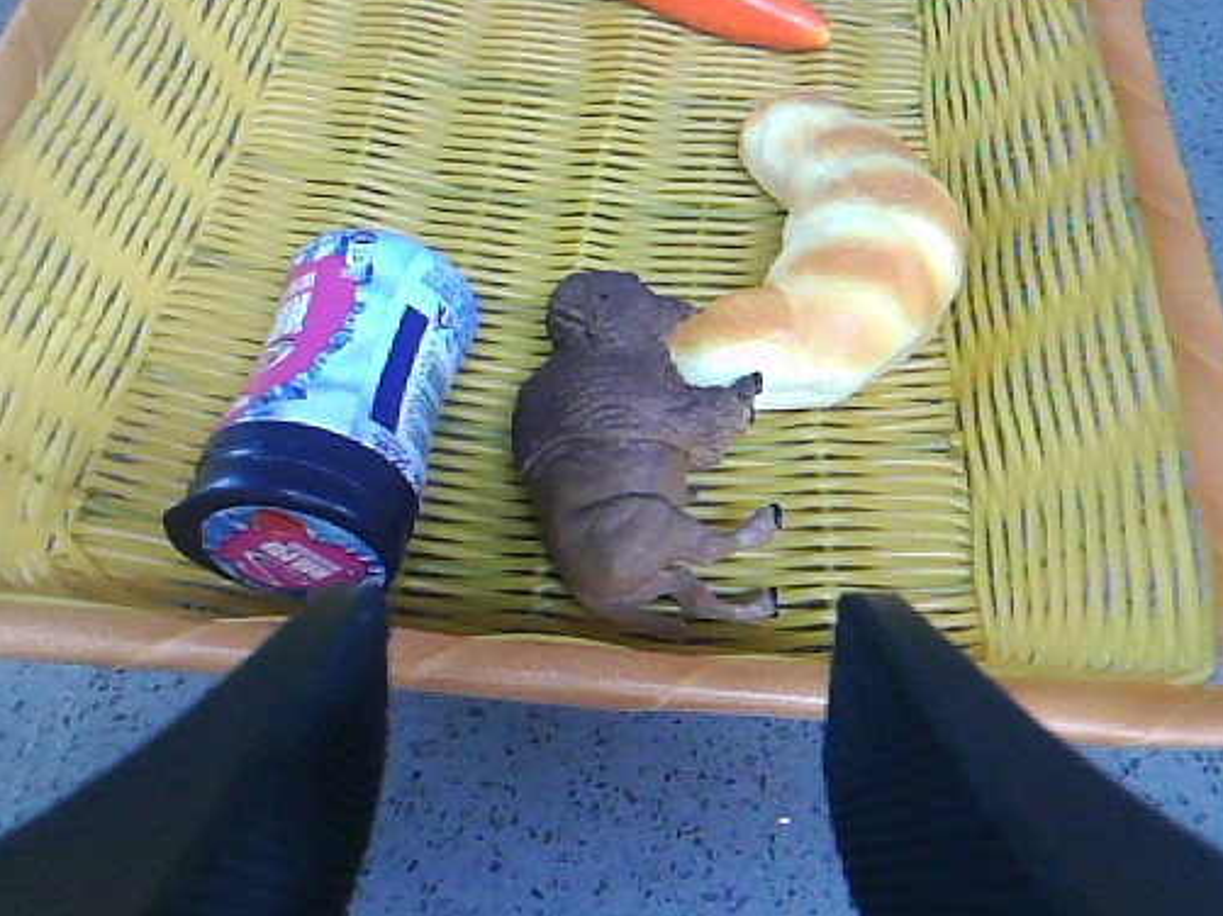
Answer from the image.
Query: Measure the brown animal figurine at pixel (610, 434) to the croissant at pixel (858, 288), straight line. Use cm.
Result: 7.6 centimeters
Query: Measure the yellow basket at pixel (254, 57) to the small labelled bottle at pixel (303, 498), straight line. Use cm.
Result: 18.9 centimeters
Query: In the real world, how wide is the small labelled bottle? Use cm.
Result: 4.2 centimeters
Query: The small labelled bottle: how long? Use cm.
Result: 8.7 centimeters
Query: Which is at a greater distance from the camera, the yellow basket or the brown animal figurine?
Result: The yellow basket
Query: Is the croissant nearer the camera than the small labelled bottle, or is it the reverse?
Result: The small labelled bottle
